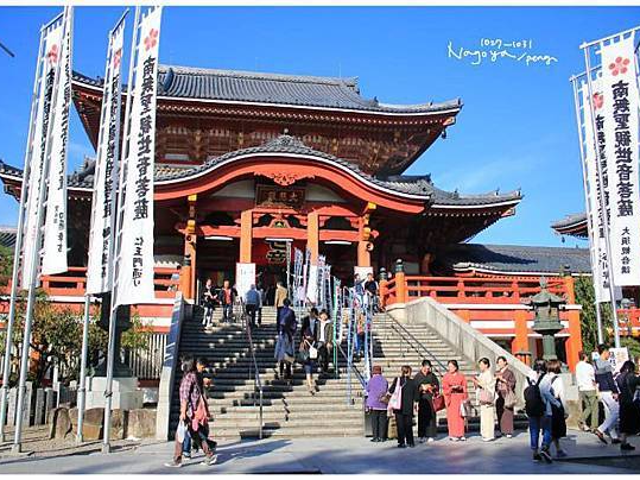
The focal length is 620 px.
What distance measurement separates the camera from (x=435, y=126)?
24.7 meters

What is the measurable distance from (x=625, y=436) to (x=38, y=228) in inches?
375

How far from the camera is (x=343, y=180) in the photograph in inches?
814

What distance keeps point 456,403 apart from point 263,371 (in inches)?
176

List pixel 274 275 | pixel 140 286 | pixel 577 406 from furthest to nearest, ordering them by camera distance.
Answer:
pixel 274 275
pixel 577 406
pixel 140 286

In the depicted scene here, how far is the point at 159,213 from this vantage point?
68.4ft

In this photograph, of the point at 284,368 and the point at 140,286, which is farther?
the point at 284,368

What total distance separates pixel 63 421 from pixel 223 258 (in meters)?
12.6

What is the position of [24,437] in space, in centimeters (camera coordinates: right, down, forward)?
(-521, 349, 1090)

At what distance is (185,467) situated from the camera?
775 cm

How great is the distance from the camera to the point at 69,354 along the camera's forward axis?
1580 centimetres

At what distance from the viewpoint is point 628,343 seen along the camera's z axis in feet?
72.0

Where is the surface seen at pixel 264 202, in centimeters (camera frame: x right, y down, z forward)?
(-189, -127, 2108)

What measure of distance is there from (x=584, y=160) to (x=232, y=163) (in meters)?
11.1

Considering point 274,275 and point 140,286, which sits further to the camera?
point 274,275

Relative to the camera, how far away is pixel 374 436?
1022 cm

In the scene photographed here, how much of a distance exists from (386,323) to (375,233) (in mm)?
4709

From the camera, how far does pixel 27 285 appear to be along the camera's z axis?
10.3 meters

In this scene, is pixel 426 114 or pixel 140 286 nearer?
pixel 140 286

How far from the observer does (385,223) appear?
22.5 meters

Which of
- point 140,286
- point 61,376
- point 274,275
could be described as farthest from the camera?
point 274,275

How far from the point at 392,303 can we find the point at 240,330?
5567mm

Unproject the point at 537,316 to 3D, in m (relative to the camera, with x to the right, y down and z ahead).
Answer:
(4.93, 1.74, 14.27)
